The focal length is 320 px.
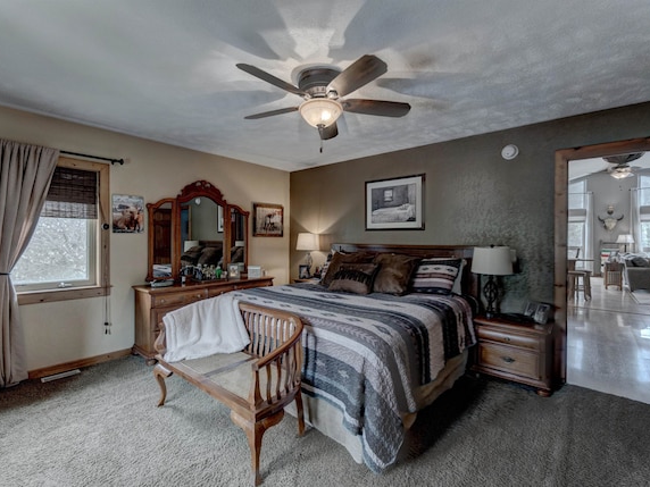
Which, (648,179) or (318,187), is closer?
(318,187)

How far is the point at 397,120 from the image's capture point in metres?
3.11

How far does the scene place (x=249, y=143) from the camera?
3811 millimetres

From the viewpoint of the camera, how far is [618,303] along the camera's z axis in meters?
6.13

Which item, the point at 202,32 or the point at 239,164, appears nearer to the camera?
the point at 202,32

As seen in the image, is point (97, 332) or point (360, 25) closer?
point (360, 25)

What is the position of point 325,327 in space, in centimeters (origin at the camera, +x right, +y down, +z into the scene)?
(0, 55, 210)

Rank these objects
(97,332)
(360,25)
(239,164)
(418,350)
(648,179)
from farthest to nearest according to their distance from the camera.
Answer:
(648,179) > (239,164) > (97,332) > (418,350) > (360,25)

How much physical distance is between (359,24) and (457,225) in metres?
2.55

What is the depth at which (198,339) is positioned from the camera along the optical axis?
2.46m

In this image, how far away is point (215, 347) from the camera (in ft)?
7.98

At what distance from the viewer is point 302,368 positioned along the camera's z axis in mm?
2138

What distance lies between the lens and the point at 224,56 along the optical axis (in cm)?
200

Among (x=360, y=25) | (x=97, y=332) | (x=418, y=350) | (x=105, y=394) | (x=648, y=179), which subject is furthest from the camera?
(x=648, y=179)

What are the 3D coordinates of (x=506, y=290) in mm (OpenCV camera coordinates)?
(1854, 478, 3339)

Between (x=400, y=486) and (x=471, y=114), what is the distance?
2897 mm

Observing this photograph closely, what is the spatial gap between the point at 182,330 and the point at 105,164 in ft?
6.92

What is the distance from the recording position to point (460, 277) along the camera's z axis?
325 cm

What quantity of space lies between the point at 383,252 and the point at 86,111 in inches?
134

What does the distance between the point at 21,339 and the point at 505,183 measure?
15.6 feet

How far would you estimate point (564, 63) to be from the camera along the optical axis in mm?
2080

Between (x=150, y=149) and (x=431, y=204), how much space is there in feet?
10.9

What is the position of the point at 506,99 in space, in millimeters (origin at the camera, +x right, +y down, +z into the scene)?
(1463, -1169, 2634)
